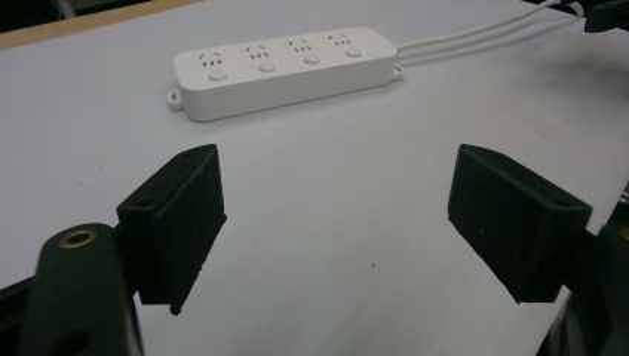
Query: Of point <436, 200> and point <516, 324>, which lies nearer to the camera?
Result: Point <516, 324>
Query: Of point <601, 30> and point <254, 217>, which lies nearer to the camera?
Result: Point <254, 217>
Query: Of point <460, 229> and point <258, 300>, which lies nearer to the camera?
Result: Point <460, 229>
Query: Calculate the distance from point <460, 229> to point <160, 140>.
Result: 23.0 centimeters
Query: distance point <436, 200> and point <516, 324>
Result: 8.5 centimeters
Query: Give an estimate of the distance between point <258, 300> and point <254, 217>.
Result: 5.5 centimeters
